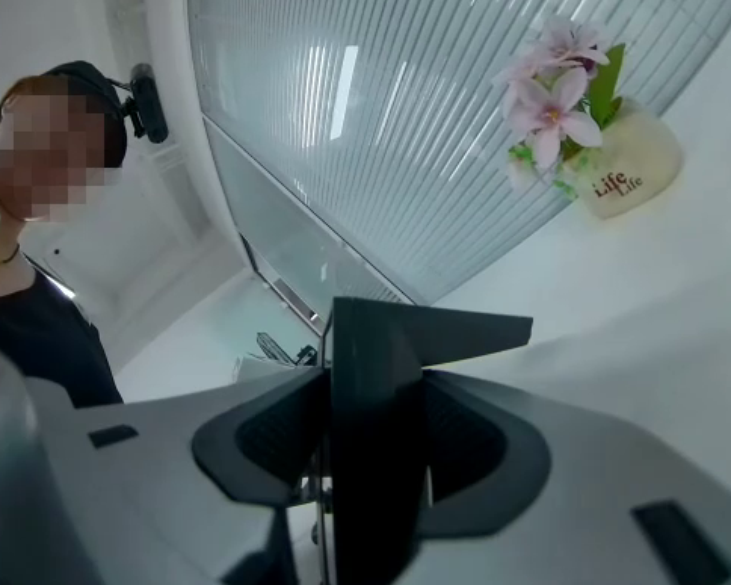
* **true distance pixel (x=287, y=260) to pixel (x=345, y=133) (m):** 1.00
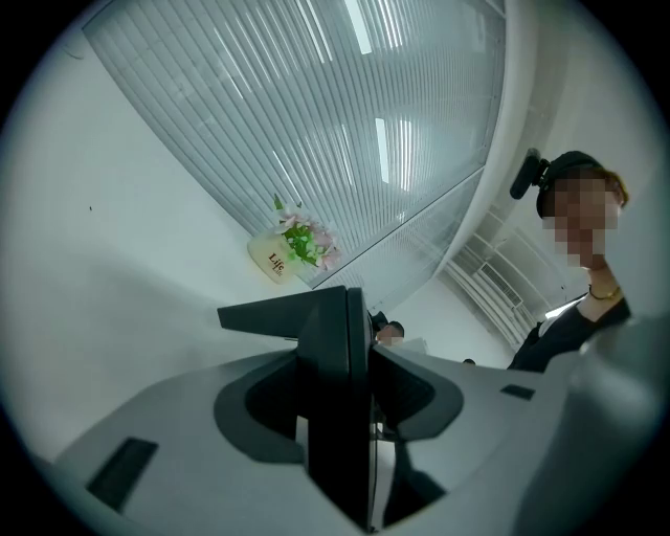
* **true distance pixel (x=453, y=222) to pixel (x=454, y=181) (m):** 0.67
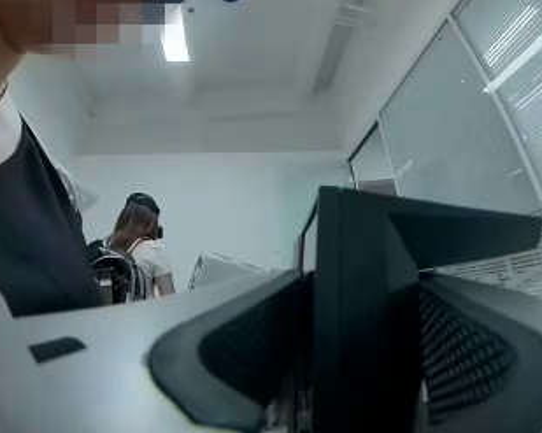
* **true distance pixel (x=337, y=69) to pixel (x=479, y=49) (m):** 2.16
